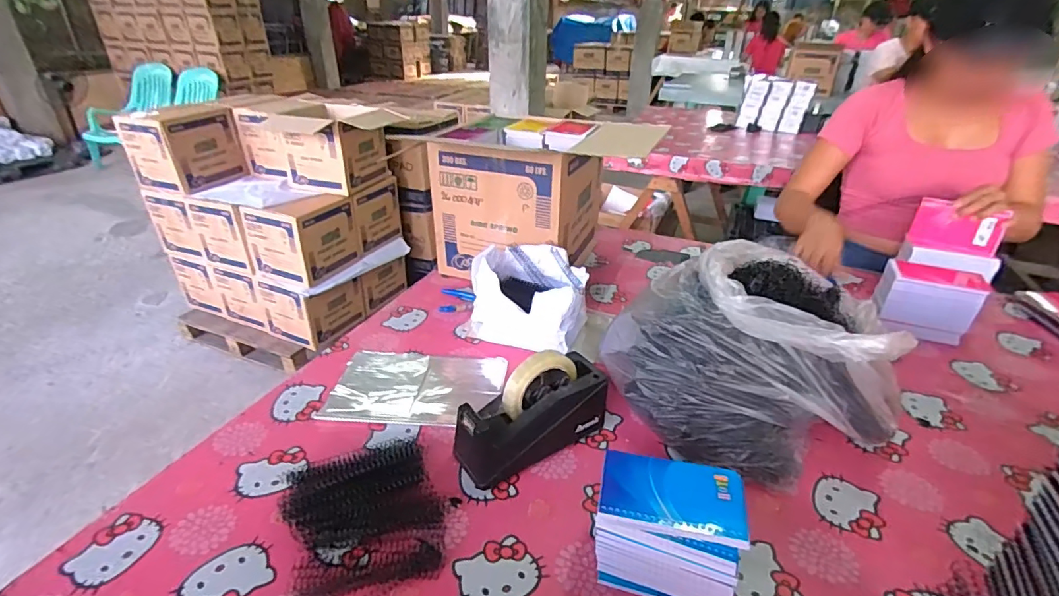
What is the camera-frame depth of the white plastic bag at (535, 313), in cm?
89.8
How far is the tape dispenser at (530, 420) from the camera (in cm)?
64.6
